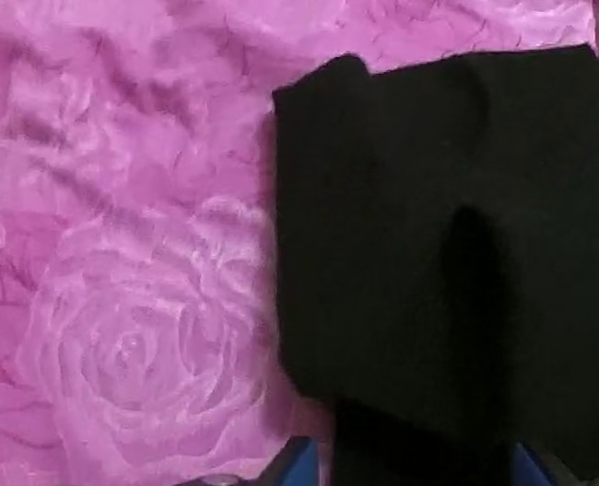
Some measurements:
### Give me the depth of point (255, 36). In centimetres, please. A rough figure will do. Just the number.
33

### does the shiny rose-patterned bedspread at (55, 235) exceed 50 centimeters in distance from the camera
no

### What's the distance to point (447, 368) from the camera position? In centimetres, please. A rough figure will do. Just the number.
20

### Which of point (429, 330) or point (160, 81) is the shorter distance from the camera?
point (429, 330)

